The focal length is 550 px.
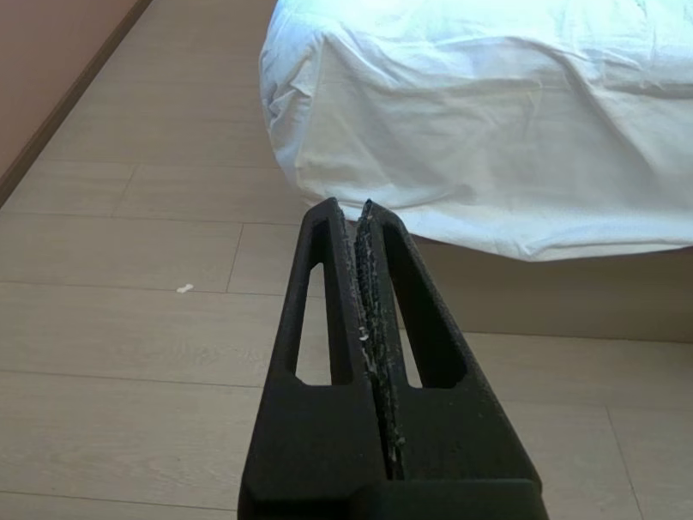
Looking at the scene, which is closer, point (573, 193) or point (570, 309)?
point (573, 193)

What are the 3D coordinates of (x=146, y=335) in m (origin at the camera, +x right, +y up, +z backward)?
(-0.354, -0.133, -0.961)

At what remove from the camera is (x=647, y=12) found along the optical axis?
59.1cm

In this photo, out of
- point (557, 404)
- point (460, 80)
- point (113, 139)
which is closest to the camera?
point (460, 80)

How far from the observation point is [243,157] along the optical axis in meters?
1.318

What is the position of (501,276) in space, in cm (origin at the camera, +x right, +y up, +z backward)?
(23.8, -2.5, -87.3)

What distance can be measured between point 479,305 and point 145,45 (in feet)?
4.576

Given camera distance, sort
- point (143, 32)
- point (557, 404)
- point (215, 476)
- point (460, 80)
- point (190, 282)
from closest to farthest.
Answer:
1. point (460, 80)
2. point (215, 476)
3. point (557, 404)
4. point (190, 282)
5. point (143, 32)

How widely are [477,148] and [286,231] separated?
0.575 meters

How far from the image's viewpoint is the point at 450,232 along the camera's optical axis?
702 mm

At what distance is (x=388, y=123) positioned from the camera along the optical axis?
0.635 meters

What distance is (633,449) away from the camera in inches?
33.34

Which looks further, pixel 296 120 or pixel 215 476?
pixel 215 476

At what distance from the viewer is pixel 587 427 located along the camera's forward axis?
86.7 centimetres

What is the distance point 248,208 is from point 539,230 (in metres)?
0.675

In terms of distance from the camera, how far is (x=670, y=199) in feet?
2.191

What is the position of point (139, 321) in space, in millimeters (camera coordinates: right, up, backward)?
(-374, -110, -982)

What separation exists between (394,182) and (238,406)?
0.439 meters

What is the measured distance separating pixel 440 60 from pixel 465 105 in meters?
0.057

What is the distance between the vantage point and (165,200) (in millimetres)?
1209

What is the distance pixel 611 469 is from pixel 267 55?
2.442 feet

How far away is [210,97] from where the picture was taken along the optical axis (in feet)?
4.934

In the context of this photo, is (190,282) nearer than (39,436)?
No
